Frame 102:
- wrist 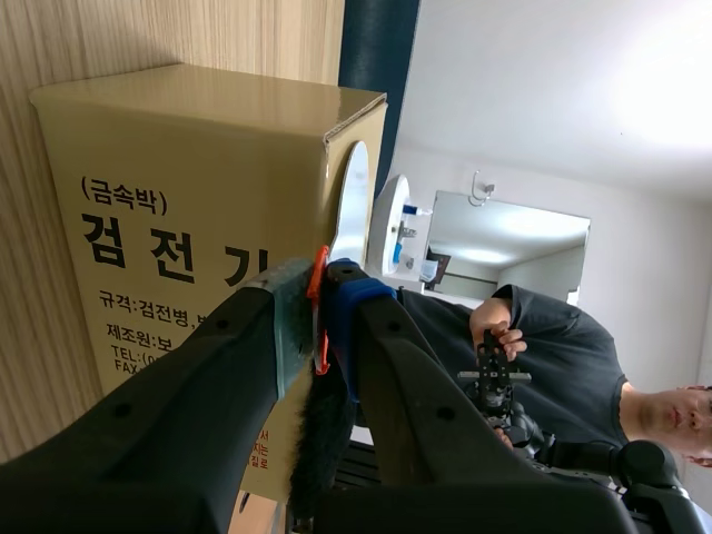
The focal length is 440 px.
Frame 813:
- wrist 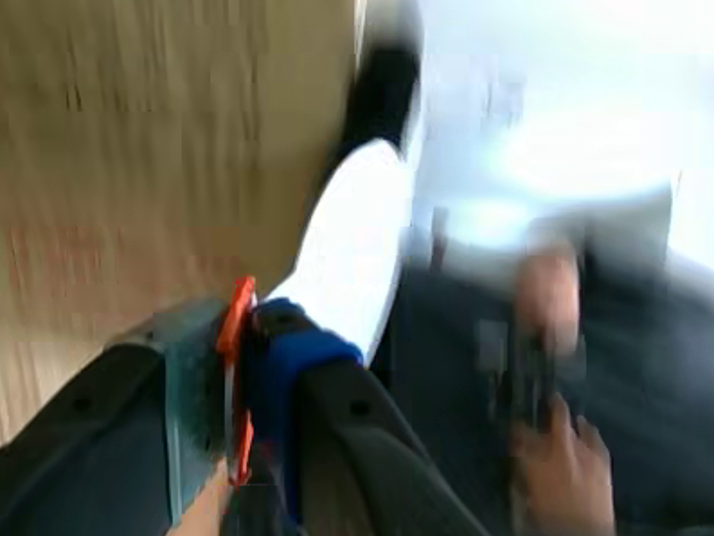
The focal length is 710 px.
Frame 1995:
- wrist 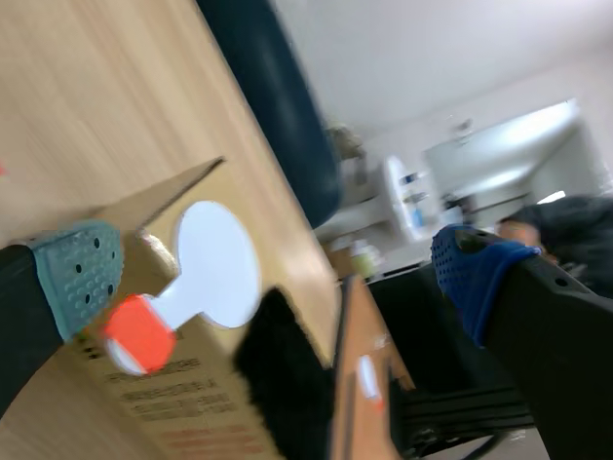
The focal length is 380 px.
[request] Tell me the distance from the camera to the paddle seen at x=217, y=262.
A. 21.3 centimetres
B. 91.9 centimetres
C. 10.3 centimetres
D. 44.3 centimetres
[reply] A.
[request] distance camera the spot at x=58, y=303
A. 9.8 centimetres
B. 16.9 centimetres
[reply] A.
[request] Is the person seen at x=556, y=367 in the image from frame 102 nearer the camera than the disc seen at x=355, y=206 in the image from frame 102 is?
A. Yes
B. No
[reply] B.
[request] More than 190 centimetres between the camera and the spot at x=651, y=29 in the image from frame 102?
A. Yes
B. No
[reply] B.
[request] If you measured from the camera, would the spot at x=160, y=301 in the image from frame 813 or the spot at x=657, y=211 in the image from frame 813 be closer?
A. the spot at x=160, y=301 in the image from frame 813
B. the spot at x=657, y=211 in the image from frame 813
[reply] A.
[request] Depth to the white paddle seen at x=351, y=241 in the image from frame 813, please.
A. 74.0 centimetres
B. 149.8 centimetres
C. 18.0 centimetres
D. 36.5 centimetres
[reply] C.
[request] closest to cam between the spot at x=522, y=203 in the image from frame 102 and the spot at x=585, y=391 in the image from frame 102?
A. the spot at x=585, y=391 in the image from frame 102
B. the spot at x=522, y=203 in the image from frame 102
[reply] A.
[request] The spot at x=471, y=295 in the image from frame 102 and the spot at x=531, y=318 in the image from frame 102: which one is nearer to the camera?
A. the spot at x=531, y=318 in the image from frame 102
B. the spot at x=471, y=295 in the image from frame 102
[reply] A.
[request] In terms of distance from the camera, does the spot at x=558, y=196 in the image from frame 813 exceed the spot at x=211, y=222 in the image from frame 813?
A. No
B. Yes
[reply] B.
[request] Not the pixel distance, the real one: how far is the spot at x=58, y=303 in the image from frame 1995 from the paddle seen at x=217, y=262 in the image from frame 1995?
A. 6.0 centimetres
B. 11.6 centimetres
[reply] B.
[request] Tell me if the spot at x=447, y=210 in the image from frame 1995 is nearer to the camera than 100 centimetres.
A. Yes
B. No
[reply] B.
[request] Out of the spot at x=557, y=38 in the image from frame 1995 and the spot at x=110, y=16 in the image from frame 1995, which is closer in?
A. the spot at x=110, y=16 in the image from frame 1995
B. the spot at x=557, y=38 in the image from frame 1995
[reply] A.
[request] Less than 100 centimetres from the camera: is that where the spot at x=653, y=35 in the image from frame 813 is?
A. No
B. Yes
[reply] A.
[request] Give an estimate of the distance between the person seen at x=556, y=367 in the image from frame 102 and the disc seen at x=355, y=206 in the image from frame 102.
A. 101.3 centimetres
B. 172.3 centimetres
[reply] A.
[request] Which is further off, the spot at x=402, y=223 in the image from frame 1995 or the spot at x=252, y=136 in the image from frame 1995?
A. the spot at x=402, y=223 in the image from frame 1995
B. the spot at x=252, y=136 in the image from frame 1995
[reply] A.
